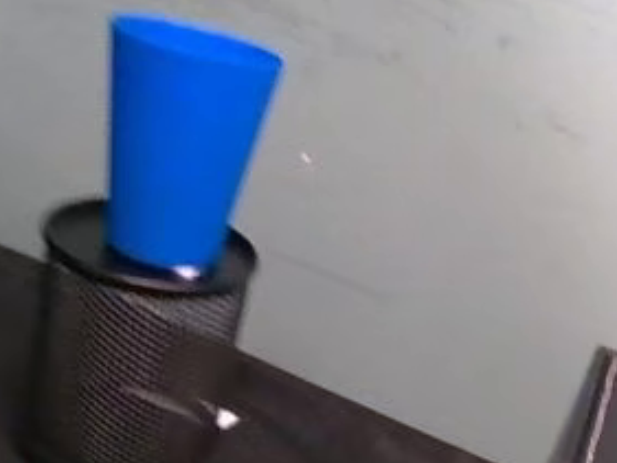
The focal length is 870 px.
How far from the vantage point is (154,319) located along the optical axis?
1.040ft

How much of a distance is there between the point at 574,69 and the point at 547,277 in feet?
0.518

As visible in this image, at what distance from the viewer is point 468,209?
689mm

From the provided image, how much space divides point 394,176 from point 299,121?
0.307 feet

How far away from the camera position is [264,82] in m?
0.310

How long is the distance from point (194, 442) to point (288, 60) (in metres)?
0.442

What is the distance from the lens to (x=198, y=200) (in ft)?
1.056

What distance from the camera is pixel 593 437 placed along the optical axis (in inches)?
11.41

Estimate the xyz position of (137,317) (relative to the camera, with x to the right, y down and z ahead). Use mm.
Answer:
(-61, 31, 316)

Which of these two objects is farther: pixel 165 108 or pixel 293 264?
pixel 293 264

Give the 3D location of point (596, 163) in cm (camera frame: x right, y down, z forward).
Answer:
(21.4, -5.0, 63.9)

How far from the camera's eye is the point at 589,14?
0.623 m

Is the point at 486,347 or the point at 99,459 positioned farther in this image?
the point at 486,347

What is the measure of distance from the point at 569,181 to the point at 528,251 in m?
0.064

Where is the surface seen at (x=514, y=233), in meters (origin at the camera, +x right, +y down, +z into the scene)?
(0.163, 0.002, 0.677)

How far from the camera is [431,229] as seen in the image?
27.84 inches

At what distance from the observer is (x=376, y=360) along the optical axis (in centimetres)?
75.6

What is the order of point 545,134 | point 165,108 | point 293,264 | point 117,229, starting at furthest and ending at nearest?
point 293,264, point 545,134, point 117,229, point 165,108

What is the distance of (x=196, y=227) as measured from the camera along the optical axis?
12.88 inches

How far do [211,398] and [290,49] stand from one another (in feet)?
1.428

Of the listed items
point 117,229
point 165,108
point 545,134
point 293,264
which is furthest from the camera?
point 293,264

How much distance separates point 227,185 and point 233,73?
43mm

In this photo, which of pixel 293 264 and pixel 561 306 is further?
pixel 293 264
